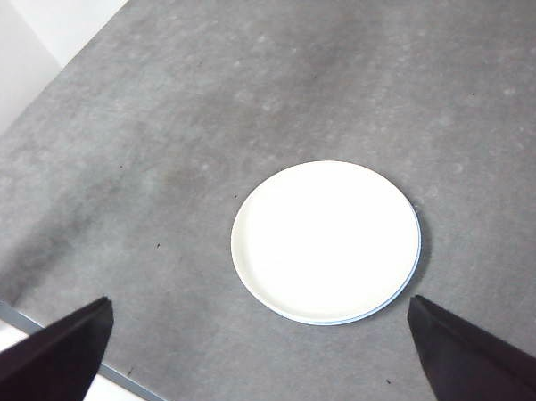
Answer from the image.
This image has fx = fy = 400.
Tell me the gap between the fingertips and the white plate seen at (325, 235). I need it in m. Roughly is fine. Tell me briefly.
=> About 0.35 m from the white plate seen at (325, 235).
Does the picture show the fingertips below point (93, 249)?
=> Yes.
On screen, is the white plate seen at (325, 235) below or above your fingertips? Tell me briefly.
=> In the image, the white plate seen at (325, 235) is above the fingertips.
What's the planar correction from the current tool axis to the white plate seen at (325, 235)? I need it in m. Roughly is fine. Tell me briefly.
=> It's 0.08 m right and 0.12 m down.
